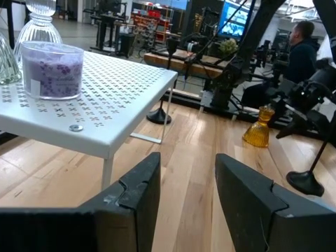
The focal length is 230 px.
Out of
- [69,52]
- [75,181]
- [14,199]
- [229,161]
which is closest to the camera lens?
[229,161]

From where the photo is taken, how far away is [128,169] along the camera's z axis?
41.6cm

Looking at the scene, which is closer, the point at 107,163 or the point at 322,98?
the point at 107,163

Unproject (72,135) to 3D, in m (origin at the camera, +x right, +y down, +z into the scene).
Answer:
(-0.068, 0.007, 0.162)

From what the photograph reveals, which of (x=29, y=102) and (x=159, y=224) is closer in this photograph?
(x=29, y=102)

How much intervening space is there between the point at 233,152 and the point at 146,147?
0.723 ft

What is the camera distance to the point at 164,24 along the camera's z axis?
145.54 inches

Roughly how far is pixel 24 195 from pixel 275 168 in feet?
1.648

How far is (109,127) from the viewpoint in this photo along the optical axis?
0.600ft

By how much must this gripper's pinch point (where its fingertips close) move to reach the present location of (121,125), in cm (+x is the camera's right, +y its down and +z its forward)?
(-5.1, -2.0, 8.2)

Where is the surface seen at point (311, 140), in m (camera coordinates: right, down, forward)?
(0.484, 0.051, 0.754)

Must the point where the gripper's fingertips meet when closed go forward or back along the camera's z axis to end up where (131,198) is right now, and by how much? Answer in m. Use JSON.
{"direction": "back", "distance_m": 0.045}

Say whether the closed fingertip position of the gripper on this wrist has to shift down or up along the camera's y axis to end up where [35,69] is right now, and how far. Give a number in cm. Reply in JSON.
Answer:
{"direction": "up", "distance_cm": 6.9}

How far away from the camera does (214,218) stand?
343mm

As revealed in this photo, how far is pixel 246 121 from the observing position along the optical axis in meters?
0.802

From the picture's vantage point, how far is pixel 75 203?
313mm

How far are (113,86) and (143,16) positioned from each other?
3848 millimetres

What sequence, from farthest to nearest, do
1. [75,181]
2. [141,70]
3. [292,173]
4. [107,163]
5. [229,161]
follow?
[292,173] → [141,70] → [75,181] → [107,163] → [229,161]

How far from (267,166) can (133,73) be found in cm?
37.8

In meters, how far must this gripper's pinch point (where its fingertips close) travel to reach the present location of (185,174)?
0.333

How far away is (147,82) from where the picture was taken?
0.340 m

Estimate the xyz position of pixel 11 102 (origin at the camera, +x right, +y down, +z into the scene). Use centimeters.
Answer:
(-12.9, -1.9, 18.6)

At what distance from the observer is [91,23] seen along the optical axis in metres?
4.197

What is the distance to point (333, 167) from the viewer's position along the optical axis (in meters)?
0.595

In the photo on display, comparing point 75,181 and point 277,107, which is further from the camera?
point 277,107

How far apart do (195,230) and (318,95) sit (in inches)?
16.65
